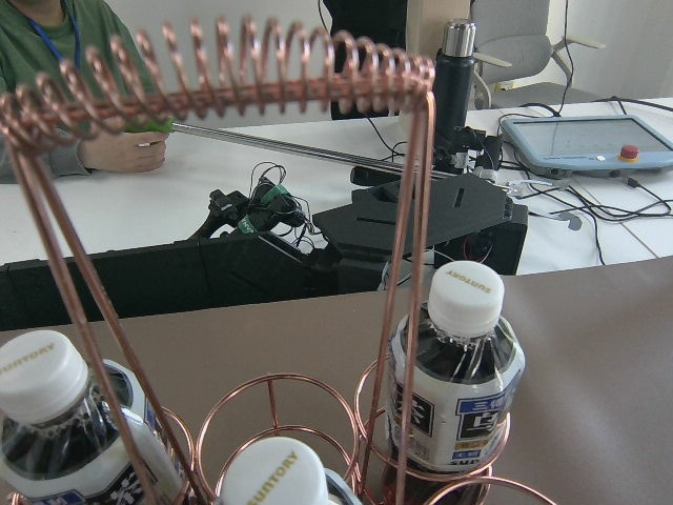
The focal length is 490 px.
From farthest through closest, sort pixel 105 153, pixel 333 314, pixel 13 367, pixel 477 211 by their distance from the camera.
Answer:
pixel 105 153
pixel 477 211
pixel 333 314
pixel 13 367

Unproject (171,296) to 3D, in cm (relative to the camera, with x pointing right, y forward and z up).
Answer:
(-18.1, 53.7, -4.5)

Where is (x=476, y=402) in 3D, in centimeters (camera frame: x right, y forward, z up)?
(6.1, 21.4, -6.4)

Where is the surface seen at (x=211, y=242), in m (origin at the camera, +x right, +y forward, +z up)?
(-0.131, 0.512, 0.013)

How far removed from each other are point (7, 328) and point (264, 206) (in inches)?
12.45

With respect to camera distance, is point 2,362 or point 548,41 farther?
point 548,41

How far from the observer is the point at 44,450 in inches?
7.18

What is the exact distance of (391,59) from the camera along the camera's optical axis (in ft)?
0.358

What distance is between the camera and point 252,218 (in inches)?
25.02

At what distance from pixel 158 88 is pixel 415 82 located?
5.6cm

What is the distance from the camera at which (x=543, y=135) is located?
99.3 centimetres

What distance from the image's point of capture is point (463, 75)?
910 millimetres

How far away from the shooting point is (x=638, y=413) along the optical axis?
0.402 metres

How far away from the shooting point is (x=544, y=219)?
2.681ft

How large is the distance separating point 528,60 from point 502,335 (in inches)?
89.21

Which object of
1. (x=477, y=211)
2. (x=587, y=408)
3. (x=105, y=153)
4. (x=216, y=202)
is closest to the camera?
(x=587, y=408)

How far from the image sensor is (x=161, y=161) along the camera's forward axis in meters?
0.948

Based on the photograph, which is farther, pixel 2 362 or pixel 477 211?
pixel 477 211

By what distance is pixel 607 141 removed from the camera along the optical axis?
96.7cm

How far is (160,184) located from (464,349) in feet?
2.671

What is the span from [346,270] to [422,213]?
398 millimetres

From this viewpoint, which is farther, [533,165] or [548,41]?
[548,41]

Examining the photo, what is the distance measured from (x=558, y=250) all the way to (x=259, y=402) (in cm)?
54.5
